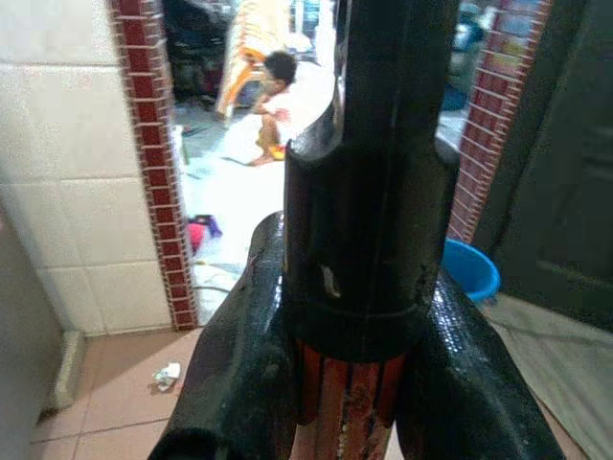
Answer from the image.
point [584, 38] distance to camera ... 36 inches
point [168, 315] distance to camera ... 43 inches
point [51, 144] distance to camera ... 32 inches
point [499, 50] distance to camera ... 40 inches
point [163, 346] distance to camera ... 42 inches
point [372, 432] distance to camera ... 3 inches
